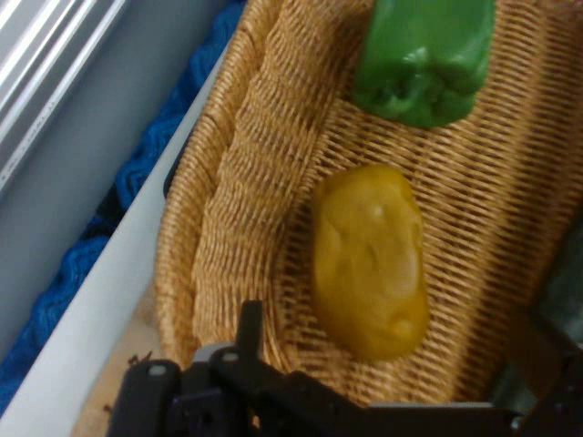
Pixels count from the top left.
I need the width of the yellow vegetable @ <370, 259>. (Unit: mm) Approx. 50 millimetres.
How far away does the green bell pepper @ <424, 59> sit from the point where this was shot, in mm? Approx. 264 millimetres.
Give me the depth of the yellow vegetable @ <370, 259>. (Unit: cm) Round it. Approx. 25 centimetres.
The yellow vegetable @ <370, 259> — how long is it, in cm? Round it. Approx. 9 centimetres.
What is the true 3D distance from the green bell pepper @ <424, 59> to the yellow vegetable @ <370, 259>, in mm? Approx. 100 millimetres.
